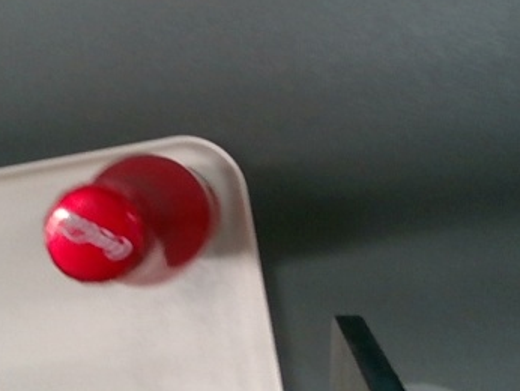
hand lateral shift for the bottle = 0.7 cm left.
the bottle forward offset from the gripper tips along the gripper's axis = 1.2 cm.
